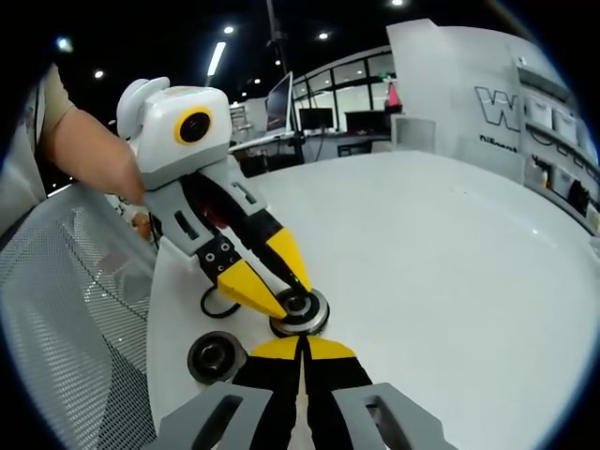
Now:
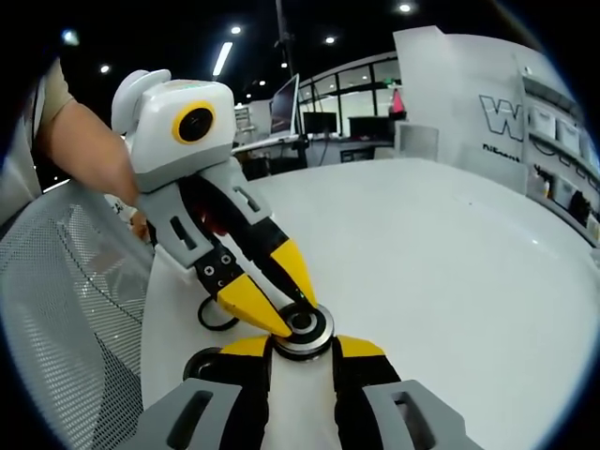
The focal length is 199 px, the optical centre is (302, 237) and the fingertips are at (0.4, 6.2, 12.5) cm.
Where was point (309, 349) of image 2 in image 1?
[303, 329]
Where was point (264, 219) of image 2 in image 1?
[260, 211]
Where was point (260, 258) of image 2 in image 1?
[257, 246]
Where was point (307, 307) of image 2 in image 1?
[302, 292]
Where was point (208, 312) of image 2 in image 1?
[210, 301]
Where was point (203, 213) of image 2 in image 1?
[205, 208]
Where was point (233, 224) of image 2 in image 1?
[232, 216]
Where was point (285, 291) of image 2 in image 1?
[281, 276]
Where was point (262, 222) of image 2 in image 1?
[258, 213]
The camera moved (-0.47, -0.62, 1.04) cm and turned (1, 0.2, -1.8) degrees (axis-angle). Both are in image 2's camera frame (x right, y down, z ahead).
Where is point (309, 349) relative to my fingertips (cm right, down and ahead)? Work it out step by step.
In image 1: (303, 329)
Lens distortion: too large to triangulate
Depth ≈ 10.7 cm
Right of the camera ≈ 0.4 cm
Down from the camera ≈ 6.7 cm
Offset = (right, down, depth) − fingertips = (0.4, 6.7, 10.7) − (0.4, 6.2, 12.5) = (0.0, 0.5, -1.8) cm
Would the fingertips close on that exact spot? yes
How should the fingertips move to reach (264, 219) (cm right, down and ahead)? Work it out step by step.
In image 1: (260, 211)
Lens distortion: small
Corrected for the turn = (260, 211) rotated by (-1, -0.2, 1.8) degrees = (260, 213)
Parallax in y = 213 − 219 = -6 px, too small to triangulate
Depth ≈ 13.3 cm
Right of the camera = (x − centre x) × depth ÷ focal length = (264 − 302) × 13.3 ÷ 199 = -2.5 cm
Down from the camera = (y − centre y) × depth ÷ focal length = (219 − 237) × 13.3 ÷ 199 = -1.2 cm
Offset = (right, down, depth) − fingertips = (-2.5, -1.2, 13.3) − (0.4, 6.2, 12.5) = (-2.9, -7.4, 0.8) cm
Would the fingertips close on that exact spot? no
